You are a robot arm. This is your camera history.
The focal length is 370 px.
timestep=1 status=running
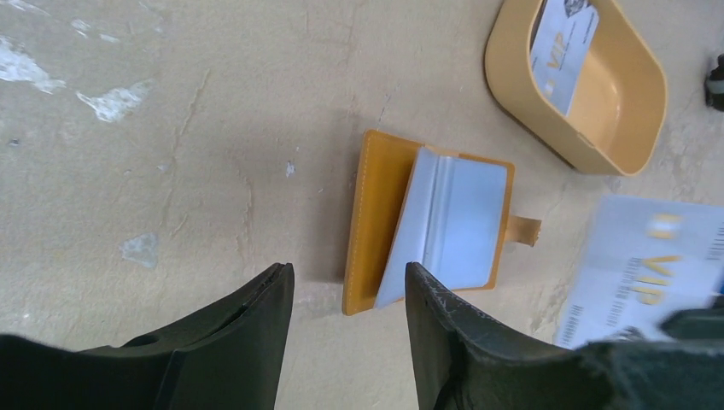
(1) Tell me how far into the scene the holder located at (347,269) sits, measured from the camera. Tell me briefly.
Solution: It's roughly 209 millimetres from the lens.
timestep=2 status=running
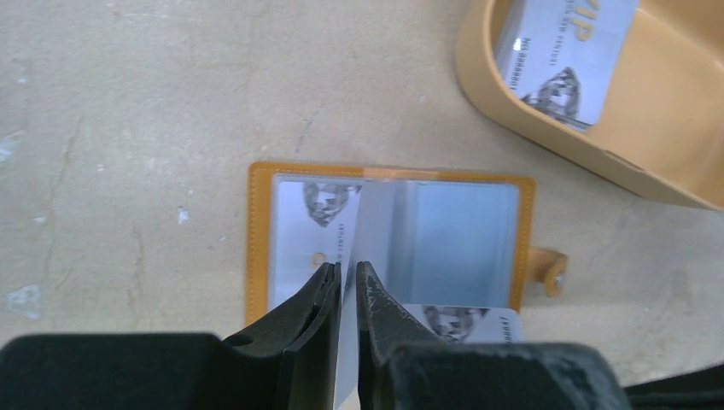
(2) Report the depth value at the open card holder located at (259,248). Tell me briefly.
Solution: Looks like 190 millimetres.
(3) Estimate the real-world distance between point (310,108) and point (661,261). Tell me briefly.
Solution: Looks like 244 millimetres.
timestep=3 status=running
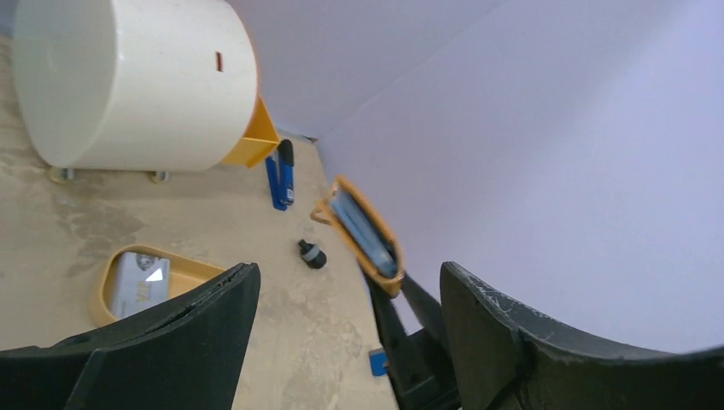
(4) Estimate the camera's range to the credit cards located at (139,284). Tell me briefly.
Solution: Roughly 441 millimetres.
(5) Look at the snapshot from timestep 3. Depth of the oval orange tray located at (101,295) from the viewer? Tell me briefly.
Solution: The oval orange tray located at (101,295) sits about 392 millimetres away.
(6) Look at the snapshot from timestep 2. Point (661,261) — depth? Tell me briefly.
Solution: Roughly 239 millimetres.
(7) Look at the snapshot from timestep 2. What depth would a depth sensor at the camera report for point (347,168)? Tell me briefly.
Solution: Point (347,168) sits about 194 millimetres away.
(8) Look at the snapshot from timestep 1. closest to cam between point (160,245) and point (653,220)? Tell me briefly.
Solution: Point (653,220) is closer to the camera.
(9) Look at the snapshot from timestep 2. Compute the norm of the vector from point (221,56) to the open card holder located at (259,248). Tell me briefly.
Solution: Best guess: 97 millimetres.
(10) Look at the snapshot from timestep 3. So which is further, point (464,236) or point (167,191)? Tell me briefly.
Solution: The more distant is point (464,236).
